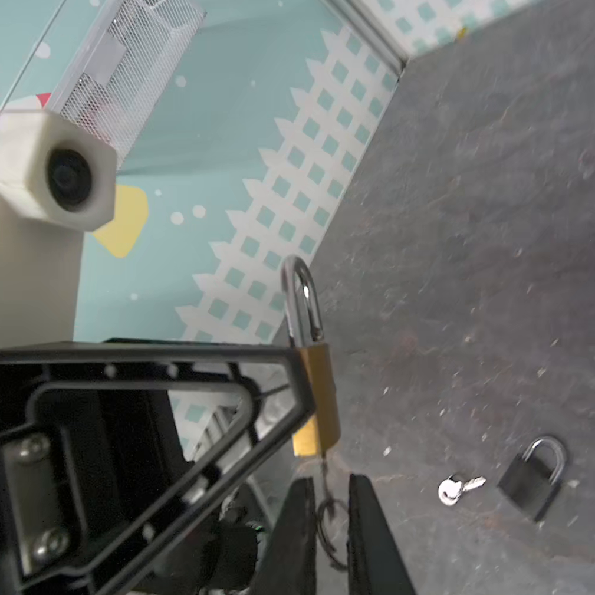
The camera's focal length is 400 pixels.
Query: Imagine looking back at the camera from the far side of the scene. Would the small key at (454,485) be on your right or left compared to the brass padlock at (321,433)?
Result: left
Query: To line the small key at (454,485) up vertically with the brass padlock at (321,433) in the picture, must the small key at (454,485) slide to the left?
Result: yes
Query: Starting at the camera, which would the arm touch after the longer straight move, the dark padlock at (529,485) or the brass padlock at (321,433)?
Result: the dark padlock
